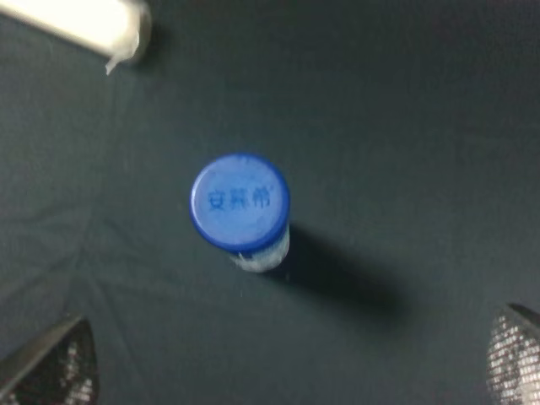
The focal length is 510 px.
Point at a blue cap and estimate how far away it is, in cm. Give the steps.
Pixel: (239, 204)
Edges: (239, 153), (239, 252)
Size in the image = 252 - 153 = 99 px
Real size ~ 4.9 cm
Distance from the camera = focal length * real size / size in the image = 510 * 4.9 / 99 = 25.2 cm
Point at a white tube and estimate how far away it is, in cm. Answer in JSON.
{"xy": [111, 27], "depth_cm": 43.5}
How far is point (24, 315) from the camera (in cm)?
42.3
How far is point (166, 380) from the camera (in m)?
0.41
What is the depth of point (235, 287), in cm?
42.2
